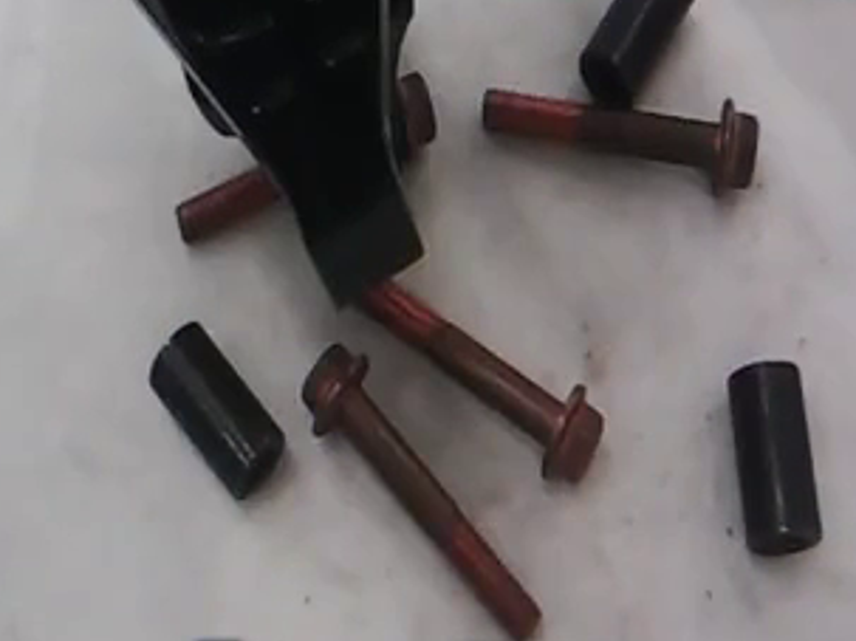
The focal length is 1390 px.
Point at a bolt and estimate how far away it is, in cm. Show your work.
Pixel: (334, 393)
Endpoints: (317, 363), (497, 622)
Apparent span = sqrt((497 - 317)^2 + (622 - 363)^2) = 315 px
Real span: about 6.7 cm
Depth = focal length * real span / apparent span = 1390 * 6.7 / 315 = 29.6 cm
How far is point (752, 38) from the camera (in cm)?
32.9
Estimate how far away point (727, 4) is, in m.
0.333
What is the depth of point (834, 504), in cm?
29.5
